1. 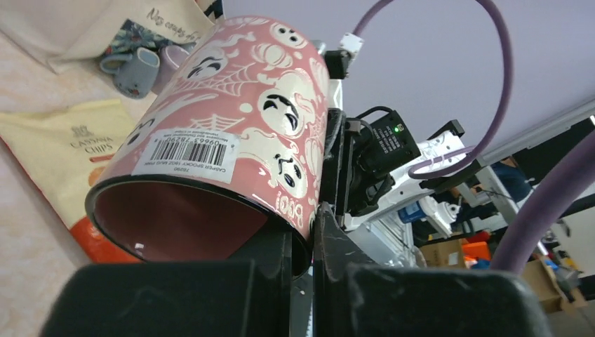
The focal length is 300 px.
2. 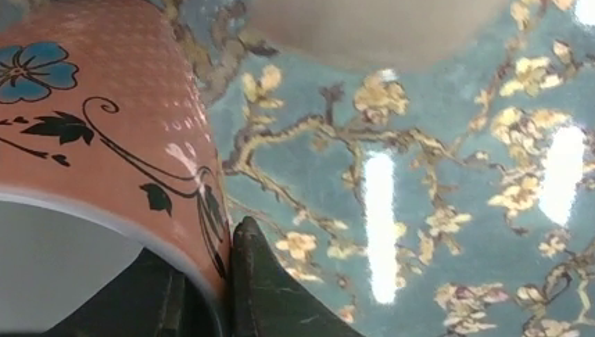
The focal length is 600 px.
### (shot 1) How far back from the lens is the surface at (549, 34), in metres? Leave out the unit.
0.672

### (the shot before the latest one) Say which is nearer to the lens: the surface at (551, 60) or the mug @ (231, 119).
mug @ (231, 119)

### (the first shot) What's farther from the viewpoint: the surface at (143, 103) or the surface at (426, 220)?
surface at (426, 220)

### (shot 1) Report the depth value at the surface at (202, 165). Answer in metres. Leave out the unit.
0.097

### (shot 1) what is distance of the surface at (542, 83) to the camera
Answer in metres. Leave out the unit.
0.734

